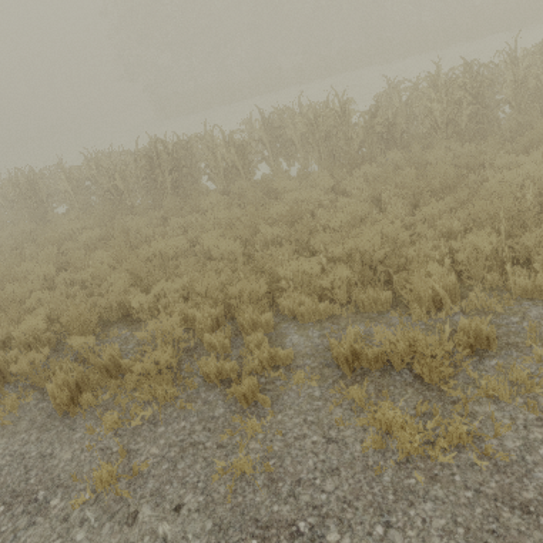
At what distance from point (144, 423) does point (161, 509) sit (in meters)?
1.12

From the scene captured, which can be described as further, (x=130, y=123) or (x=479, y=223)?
(x=130, y=123)

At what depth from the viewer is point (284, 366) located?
5.14m

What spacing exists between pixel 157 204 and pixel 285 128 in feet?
13.4

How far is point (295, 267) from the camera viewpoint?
6.55 metres

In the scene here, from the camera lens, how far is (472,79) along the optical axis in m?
10.3

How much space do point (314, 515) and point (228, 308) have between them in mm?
3576

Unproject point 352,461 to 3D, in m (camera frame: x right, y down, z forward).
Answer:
(0.62, 1.53, 3.91)

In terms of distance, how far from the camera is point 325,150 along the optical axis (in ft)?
37.3

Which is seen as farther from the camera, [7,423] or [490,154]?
[490,154]

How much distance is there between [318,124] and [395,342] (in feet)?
26.4

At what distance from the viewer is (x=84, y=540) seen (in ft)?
11.8

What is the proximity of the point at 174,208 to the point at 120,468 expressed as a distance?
7736 mm

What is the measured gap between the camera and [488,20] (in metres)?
29.7

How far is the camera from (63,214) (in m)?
14.2

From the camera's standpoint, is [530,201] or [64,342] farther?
[530,201]

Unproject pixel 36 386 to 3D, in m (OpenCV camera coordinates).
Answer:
(-3.19, 1.55, 5.80)

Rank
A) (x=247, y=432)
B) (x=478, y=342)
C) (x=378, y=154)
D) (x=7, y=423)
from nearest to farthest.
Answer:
(x=247, y=432), (x=478, y=342), (x=7, y=423), (x=378, y=154)

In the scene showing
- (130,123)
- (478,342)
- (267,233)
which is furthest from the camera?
(130,123)
